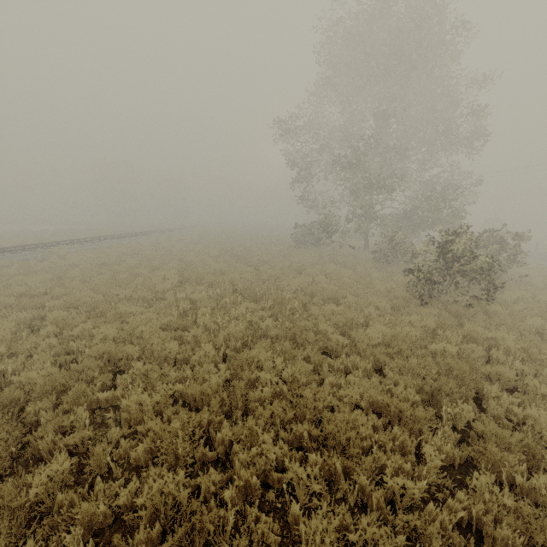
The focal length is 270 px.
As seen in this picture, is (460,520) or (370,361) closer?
(460,520)

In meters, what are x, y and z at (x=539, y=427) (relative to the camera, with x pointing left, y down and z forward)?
(-4.43, 2.57, 4.55)

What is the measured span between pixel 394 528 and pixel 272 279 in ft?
33.3

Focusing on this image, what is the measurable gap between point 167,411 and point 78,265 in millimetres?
14804

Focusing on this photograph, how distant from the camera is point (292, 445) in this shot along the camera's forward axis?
4438 mm

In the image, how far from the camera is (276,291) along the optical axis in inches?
438

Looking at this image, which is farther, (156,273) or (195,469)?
(156,273)

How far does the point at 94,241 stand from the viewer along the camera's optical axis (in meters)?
24.9

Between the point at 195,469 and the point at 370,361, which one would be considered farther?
the point at 370,361

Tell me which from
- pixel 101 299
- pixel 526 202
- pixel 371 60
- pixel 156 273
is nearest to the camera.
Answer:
pixel 101 299

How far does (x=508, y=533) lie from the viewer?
3.03 metres

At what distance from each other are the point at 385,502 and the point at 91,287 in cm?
1258

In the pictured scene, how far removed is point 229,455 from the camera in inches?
168

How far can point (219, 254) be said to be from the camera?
21203mm

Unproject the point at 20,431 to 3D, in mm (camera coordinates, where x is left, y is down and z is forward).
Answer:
(4231, 2633, 4566)

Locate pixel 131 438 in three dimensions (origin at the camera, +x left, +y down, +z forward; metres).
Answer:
(2.37, 2.74, 4.55)

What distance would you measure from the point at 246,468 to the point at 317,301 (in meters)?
7.82

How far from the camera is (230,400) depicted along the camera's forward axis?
5359 millimetres

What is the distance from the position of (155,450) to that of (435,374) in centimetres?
580

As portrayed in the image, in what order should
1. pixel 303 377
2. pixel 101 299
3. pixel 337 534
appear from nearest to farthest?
pixel 337 534 → pixel 303 377 → pixel 101 299

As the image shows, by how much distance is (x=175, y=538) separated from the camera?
2797 mm
